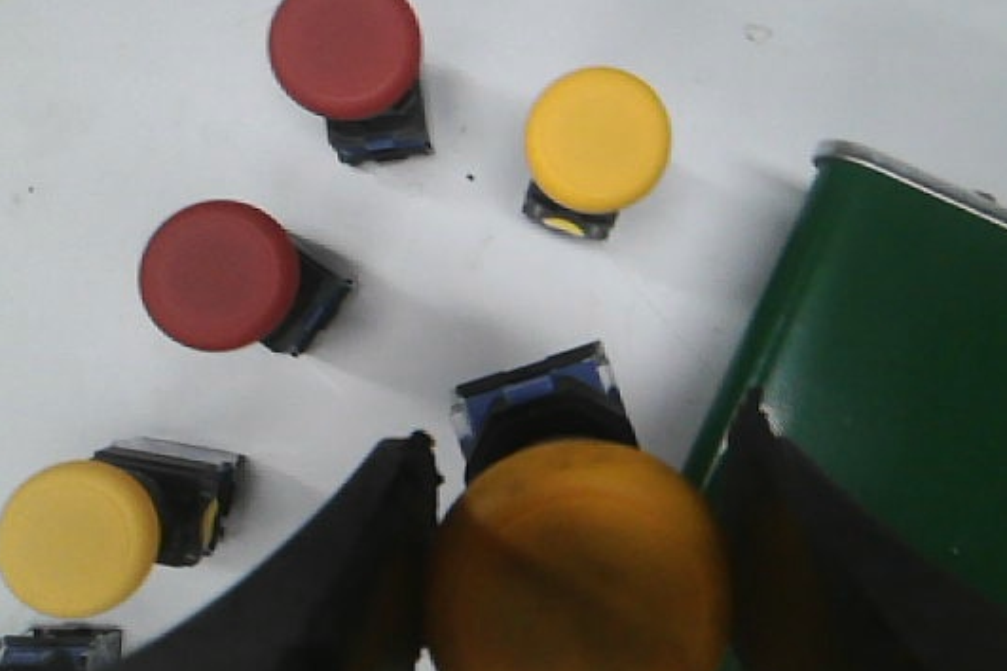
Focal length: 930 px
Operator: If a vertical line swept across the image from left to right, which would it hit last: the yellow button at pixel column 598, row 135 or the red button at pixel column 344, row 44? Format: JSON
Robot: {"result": "the yellow button"}
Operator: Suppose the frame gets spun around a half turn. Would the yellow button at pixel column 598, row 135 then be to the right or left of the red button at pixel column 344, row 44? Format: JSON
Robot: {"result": "left"}
